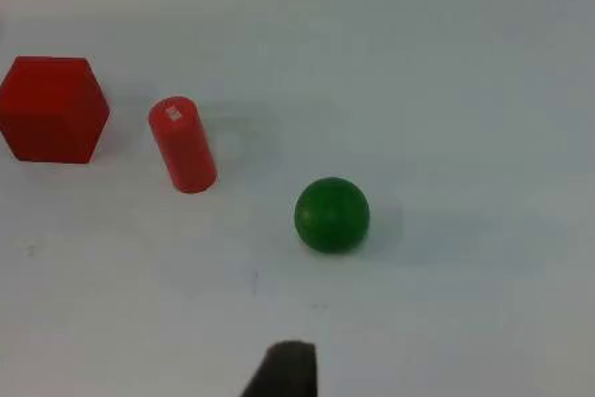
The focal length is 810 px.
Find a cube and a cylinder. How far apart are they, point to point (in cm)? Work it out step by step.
Cube: at (50, 109), depth ≈ 50.1 cm
Cylinder: at (182, 145), depth ≈ 48.0 cm
Offset in the image plane ≈ 8.8 cm
Depth offset = 50.1 - 48.0 = 2.1 cm
Distance = √(offset in the image plane² + depth offset²) = √(8.8² + 2.1²) = 9.0 cm
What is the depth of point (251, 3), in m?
0.638
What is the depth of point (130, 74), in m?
0.593
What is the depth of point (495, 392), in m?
0.415
